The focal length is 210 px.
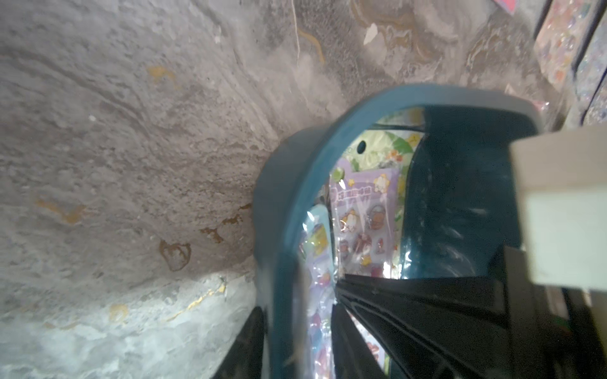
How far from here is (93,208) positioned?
8.5cm

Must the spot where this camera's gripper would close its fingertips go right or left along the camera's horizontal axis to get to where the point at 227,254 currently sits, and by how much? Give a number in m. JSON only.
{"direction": "left", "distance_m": 0.038}

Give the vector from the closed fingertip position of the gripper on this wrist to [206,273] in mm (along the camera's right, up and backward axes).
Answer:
(-48, 11, -16)

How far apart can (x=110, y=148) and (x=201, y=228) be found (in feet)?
0.155

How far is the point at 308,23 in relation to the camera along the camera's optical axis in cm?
10.7

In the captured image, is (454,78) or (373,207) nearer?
(373,207)

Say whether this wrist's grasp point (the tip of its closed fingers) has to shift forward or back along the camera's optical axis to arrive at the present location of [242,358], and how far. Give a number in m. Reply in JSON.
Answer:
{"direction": "back", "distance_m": 0.030}

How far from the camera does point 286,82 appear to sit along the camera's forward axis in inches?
4.26

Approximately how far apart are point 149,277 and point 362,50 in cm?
15.9

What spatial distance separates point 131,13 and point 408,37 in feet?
0.489

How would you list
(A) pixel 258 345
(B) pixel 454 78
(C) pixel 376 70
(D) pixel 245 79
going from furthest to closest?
(B) pixel 454 78
(C) pixel 376 70
(D) pixel 245 79
(A) pixel 258 345

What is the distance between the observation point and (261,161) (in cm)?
11.2

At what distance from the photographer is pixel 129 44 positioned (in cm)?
7.9

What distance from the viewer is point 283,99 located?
0.109 meters

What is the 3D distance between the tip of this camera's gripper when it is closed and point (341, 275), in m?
0.052

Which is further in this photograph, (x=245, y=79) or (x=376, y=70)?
(x=376, y=70)

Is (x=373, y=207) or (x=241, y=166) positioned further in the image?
(x=373, y=207)

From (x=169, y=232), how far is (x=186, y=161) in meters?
0.032

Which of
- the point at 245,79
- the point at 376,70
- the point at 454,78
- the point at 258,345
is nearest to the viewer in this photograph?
the point at 258,345

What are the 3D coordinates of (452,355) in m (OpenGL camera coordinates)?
(0.068, -0.067, -0.093)

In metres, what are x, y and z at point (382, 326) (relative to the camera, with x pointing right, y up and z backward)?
(0.047, -0.069, -0.118)

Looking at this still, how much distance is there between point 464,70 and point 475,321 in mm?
172

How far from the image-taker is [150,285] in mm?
100

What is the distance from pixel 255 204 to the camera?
0.112m

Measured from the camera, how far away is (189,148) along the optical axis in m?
0.095

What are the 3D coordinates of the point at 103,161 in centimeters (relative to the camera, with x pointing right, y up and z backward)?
(-7.6, 1.2, -8.3)

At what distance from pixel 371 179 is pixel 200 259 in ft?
0.362
